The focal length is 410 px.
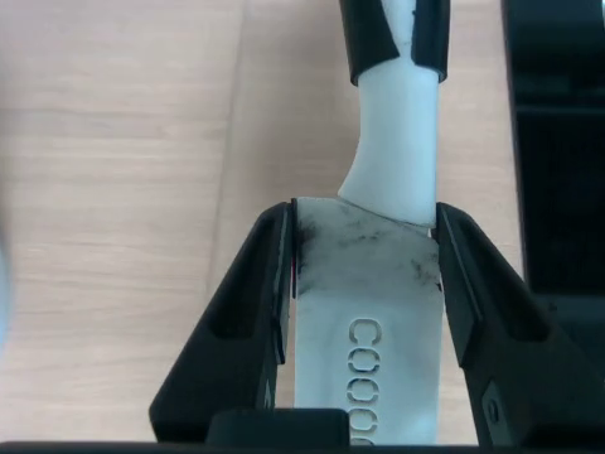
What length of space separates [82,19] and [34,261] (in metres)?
0.21

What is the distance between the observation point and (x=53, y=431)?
10.54 inches

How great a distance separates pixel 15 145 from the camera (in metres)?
0.34

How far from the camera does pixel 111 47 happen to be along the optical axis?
1.168 feet

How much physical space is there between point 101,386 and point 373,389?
0.22m

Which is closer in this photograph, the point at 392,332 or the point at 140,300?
the point at 392,332

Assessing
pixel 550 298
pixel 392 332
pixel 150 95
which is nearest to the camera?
pixel 392 332

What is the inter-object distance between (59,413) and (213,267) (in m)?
0.13

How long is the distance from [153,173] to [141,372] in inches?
5.65

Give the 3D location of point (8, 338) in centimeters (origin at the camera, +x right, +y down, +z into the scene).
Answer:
(-19.5, 7.4, 28.8)

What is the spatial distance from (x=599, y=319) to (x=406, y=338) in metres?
0.20

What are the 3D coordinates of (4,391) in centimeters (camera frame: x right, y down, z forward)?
(-19.0, 10.6, 27.8)

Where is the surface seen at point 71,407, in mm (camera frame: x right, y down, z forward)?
(-146, 115, 272)

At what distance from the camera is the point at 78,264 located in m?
0.30

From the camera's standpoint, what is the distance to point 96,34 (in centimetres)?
35.9

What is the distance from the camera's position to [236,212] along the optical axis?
0.30 m

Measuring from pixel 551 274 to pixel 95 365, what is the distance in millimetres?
302

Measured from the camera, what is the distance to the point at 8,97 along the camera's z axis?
359 millimetres

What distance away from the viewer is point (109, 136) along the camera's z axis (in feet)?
1.10

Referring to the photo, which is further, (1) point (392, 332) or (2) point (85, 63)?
(2) point (85, 63)

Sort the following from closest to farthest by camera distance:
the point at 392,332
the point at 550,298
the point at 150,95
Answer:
the point at 392,332 < the point at 550,298 < the point at 150,95

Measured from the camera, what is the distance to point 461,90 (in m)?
0.28
